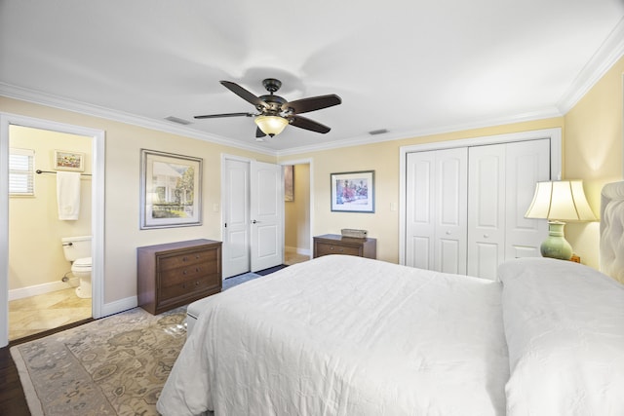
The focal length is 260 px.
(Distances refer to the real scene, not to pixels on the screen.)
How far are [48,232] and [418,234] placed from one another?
17.0ft

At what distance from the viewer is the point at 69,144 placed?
3.78m

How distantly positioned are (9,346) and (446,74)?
4.44 meters

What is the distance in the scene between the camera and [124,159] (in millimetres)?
3086

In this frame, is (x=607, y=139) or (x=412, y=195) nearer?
(x=607, y=139)

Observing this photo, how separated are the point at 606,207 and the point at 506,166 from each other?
1.64 m

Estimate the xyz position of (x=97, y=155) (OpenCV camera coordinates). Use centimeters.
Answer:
(-236, -58, 288)

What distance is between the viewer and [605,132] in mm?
1890

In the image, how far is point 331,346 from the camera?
107cm

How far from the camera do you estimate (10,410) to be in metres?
1.63

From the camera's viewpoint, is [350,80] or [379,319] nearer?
[379,319]

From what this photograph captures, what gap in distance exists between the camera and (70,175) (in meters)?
3.70

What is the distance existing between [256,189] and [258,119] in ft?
8.56

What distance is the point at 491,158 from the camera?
3.23 m

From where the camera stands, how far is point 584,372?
715mm

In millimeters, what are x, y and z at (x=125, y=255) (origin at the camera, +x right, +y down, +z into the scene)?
(-2223, 569, 3107)

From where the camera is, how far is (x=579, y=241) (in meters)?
2.45

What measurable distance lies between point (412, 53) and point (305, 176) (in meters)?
4.67

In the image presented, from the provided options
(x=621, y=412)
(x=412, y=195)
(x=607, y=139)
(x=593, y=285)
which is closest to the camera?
(x=621, y=412)

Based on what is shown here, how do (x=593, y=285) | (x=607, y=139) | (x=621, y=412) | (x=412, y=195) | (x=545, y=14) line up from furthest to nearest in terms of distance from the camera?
(x=412, y=195), (x=607, y=139), (x=545, y=14), (x=593, y=285), (x=621, y=412)

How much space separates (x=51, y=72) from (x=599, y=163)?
14.3 feet

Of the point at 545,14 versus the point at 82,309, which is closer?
the point at 545,14

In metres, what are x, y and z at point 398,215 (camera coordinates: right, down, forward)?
(1.28, 0.12, 3.87)
